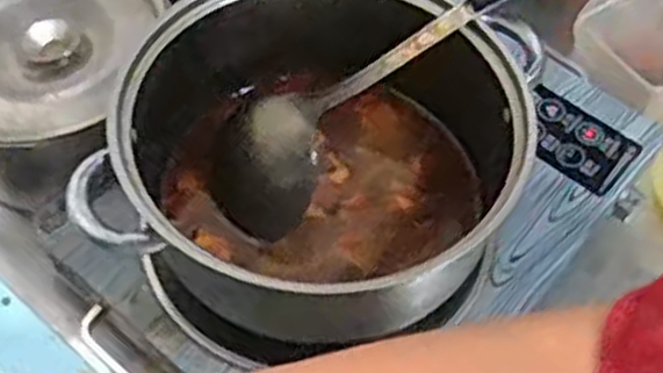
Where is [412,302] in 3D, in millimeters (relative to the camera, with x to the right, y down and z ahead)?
(47, 68, 526)

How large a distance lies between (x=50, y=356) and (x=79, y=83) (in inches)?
7.98

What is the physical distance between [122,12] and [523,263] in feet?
1.11

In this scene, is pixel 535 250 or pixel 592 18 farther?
pixel 592 18

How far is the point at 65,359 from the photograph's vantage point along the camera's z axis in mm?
530

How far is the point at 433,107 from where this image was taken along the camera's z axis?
2.047 feet

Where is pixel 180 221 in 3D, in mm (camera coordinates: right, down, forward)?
(-95, 22, 572)

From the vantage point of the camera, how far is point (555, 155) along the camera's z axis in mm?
636

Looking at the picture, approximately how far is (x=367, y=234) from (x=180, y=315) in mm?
124

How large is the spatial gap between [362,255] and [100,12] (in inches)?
10.95

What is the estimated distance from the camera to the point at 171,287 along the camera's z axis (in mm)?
557

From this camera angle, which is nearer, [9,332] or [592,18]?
[9,332]

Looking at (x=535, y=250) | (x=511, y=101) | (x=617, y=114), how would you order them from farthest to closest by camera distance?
(x=617, y=114) → (x=535, y=250) → (x=511, y=101)

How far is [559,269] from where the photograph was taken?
1.927 ft

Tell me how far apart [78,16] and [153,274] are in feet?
0.74

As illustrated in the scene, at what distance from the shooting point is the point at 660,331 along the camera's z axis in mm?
300

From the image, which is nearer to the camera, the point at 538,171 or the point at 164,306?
the point at 164,306

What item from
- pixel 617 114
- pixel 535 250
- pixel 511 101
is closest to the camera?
pixel 511 101

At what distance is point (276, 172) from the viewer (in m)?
0.55

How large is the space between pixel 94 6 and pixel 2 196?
15.6cm

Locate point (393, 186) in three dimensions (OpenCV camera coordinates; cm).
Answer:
(4.1, 0.0, 60.0)

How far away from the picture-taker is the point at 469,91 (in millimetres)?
572

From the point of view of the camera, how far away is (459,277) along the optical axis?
52.5cm
